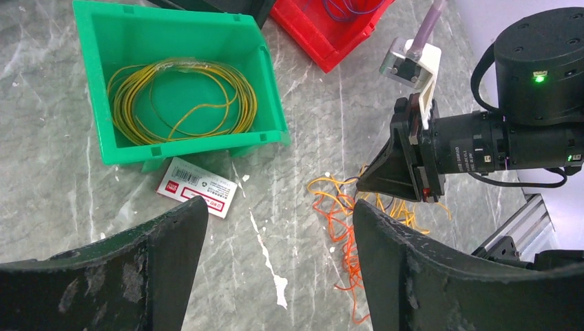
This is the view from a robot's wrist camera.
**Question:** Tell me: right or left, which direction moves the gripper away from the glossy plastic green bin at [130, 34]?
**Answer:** right

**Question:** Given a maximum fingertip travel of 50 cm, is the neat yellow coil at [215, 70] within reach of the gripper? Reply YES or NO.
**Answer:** YES

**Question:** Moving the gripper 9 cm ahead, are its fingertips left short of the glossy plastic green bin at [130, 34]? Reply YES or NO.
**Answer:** YES

